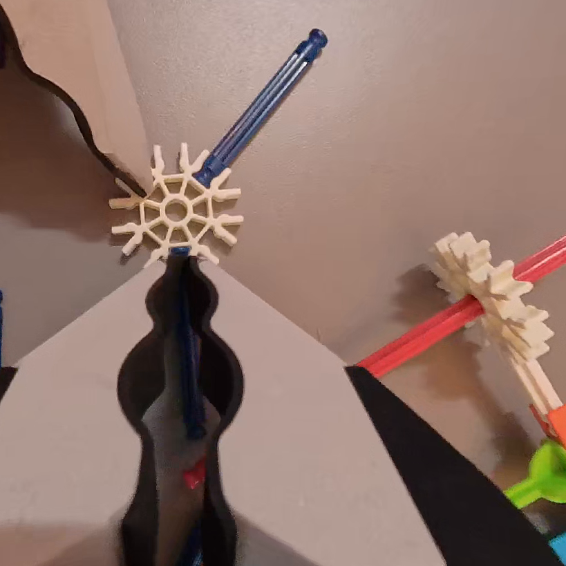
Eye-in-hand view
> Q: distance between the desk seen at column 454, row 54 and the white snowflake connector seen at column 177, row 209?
3.7 inches.
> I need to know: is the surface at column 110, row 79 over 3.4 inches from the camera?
Yes.
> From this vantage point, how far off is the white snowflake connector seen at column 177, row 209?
6.3 inches.
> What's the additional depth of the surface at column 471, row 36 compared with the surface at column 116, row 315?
3.1 inches.
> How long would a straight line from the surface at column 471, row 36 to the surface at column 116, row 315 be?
5.5 inches.
